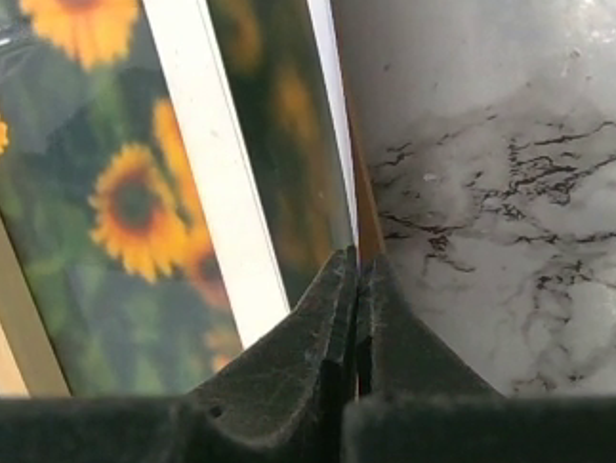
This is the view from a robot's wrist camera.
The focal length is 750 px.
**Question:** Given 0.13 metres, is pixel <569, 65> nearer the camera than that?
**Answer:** no

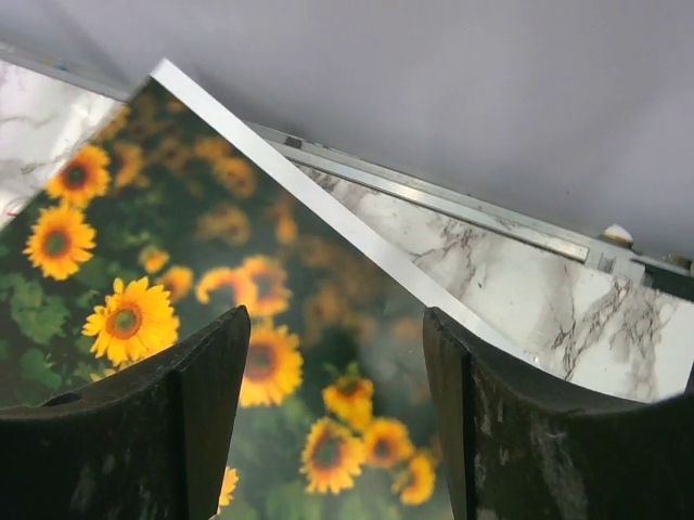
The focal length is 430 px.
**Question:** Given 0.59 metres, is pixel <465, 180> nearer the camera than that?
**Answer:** yes

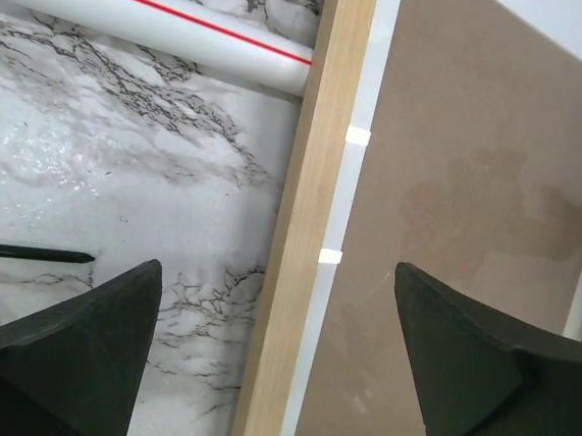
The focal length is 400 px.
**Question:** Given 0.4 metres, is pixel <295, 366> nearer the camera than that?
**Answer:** yes

